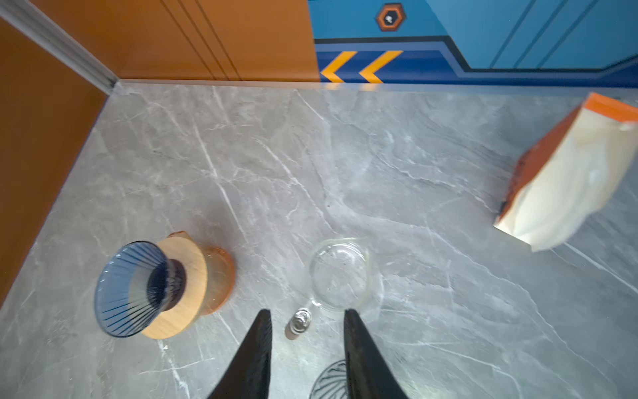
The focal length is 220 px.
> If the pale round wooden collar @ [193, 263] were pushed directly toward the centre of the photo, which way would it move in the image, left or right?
right
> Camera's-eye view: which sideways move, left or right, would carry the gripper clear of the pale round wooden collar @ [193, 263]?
right
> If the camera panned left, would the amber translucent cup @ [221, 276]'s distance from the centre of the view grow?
no
